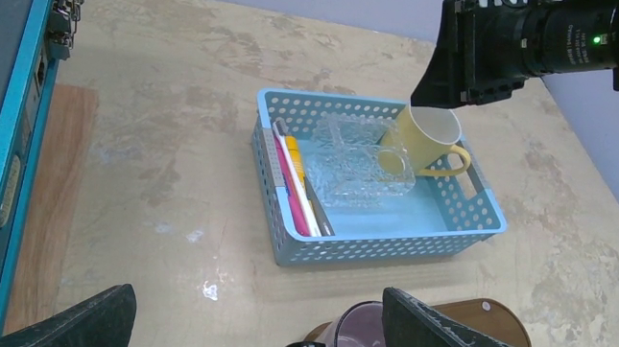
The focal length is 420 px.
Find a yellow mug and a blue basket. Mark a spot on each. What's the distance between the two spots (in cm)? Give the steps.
Yellow mug: at (429, 127), depth ≈ 56.0 cm
Blue basket: at (403, 236), depth ≈ 45.9 cm
Gap across the image ≈ 15.9 cm
Depth gap = 56.0 − 45.9 = 10.1 cm
Total distance = √(gap across the image² + depth gap²) = √(15.9² + 10.1²) = 18.8 cm
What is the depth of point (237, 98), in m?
0.602
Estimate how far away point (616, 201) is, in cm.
75.8
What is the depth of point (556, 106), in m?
0.867
